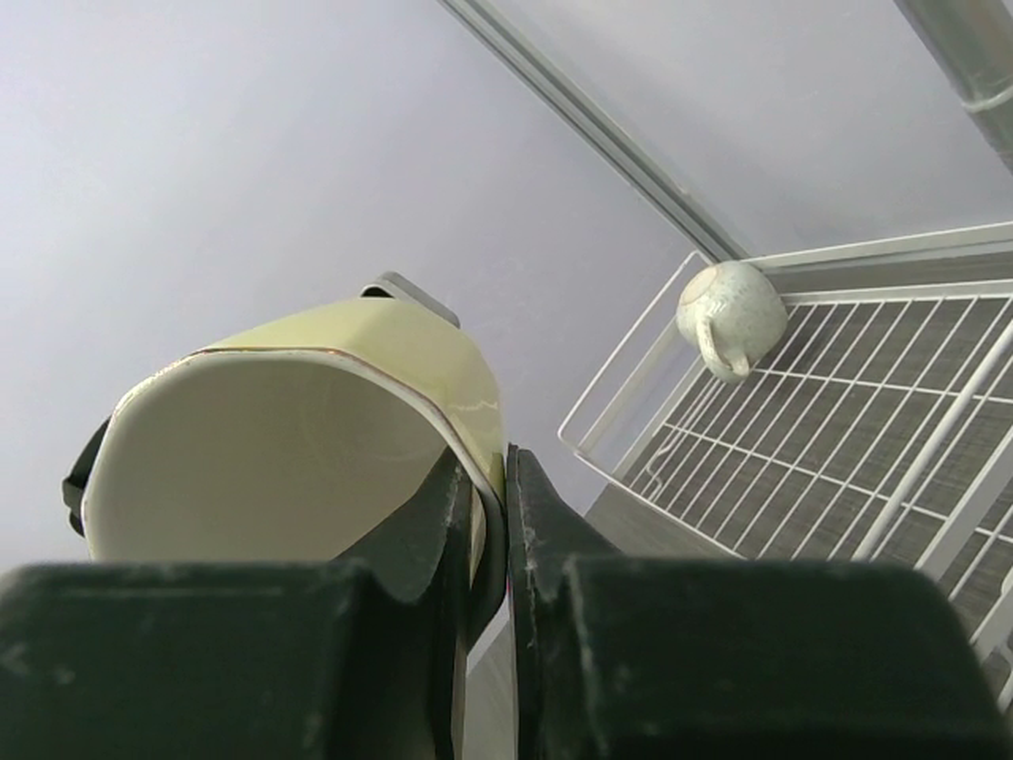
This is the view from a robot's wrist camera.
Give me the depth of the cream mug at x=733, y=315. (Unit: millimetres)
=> I'd say 589 mm.
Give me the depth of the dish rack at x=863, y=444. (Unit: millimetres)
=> I'd say 498 mm.
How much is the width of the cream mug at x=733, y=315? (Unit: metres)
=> The cream mug at x=733, y=315: about 0.105 m.
